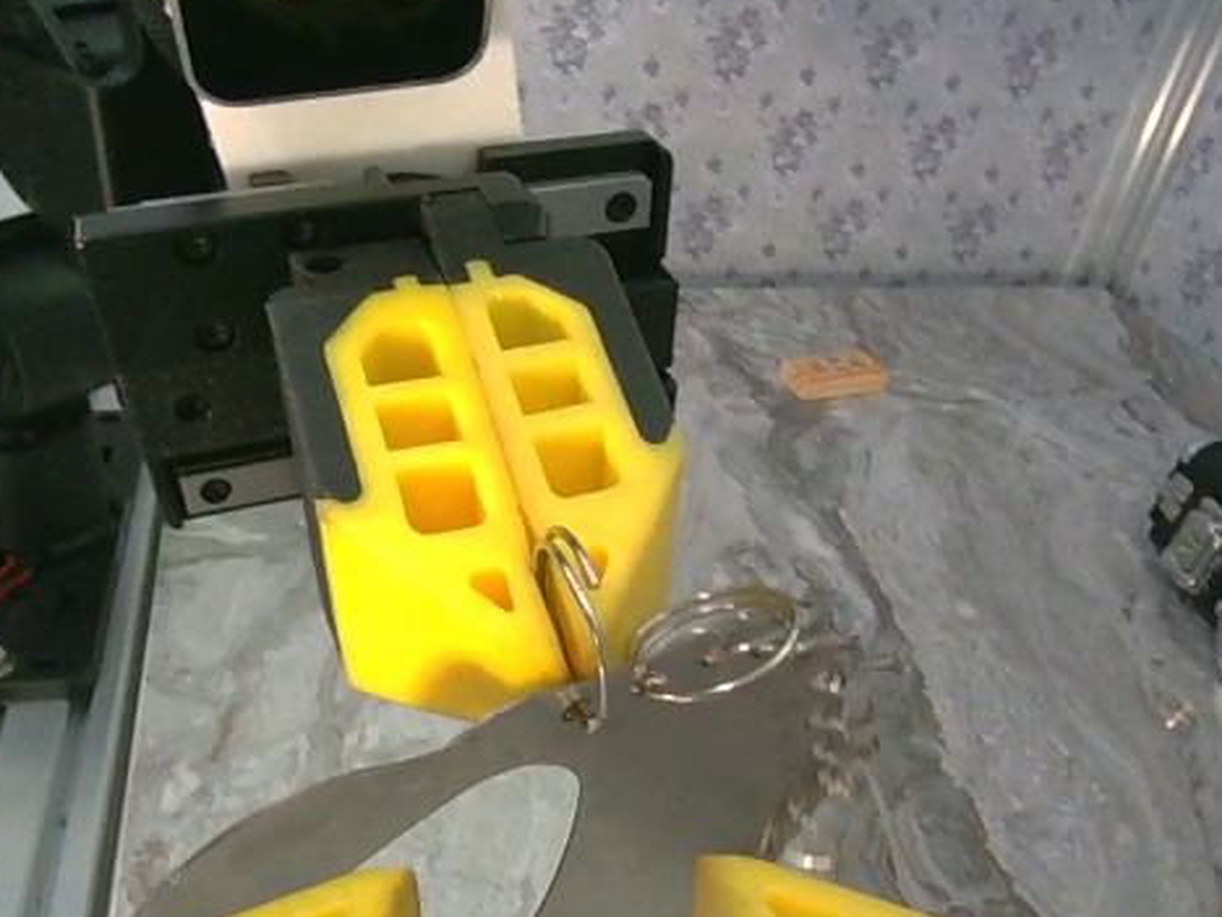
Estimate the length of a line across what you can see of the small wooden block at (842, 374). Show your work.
True size ≈ 6.6 cm
Opposite edges: (785, 381), (886, 369)
Apparent size = sqrt((886 - 785)^2 + (381 - 369)^2) = 102 px
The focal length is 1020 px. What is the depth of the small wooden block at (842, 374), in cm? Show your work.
Distance = focal length * true size / apparent size = 1020 * 6.6 / 102 = 66.0 cm
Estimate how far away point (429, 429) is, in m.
0.14
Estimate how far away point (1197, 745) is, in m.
0.42
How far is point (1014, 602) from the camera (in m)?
0.48
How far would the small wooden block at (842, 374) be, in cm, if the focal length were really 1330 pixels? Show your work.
Distance = focal length * true size / apparent size = 1330 * 6.6 / 102 = 86.1 cm
